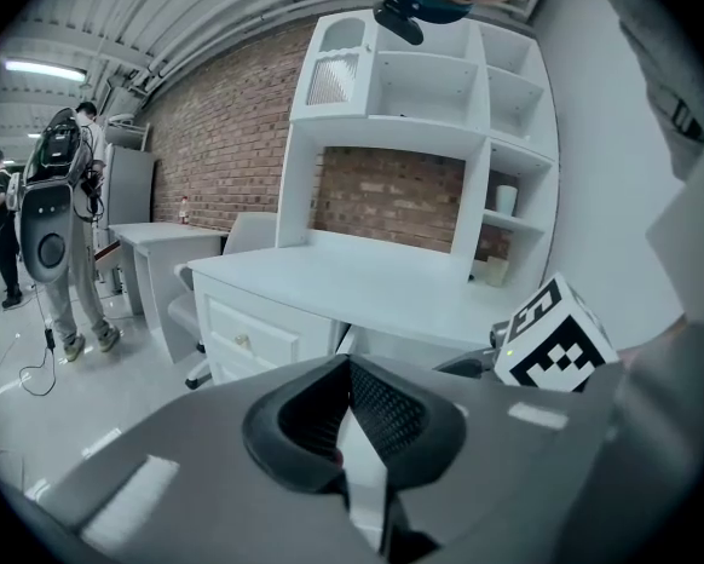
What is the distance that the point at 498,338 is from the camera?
132 millimetres

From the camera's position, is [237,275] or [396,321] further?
[237,275]

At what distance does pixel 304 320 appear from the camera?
11.85 inches

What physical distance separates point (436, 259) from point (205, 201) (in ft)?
5.253

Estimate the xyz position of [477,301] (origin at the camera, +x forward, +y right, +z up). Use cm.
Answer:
(40.7, 31.4, -5.4)

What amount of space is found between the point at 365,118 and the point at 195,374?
1.417 meters

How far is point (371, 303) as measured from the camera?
324mm

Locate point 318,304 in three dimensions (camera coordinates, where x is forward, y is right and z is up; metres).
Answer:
(0.288, -0.053, -0.036)

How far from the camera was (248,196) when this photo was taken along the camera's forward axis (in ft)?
3.234

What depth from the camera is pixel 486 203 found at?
0.697 meters

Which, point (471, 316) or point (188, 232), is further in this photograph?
point (188, 232)

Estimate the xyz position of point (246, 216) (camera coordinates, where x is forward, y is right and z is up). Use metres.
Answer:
(0.972, -0.644, 0.395)

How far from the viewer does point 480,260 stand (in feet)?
2.580

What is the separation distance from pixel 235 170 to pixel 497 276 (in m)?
1.535

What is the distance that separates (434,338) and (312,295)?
0.689 ft

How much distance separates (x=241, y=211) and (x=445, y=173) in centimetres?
120.5

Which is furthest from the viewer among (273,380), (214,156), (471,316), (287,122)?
(214,156)

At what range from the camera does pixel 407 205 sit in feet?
2.641

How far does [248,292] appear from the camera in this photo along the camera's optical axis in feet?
1.045

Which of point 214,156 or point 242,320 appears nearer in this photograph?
point 242,320

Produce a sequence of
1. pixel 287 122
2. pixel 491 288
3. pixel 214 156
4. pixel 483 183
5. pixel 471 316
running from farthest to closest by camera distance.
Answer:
pixel 214 156 > pixel 287 122 > pixel 491 288 > pixel 483 183 > pixel 471 316

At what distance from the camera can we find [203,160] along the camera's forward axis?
99.5 cm

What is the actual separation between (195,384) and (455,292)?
1271 mm
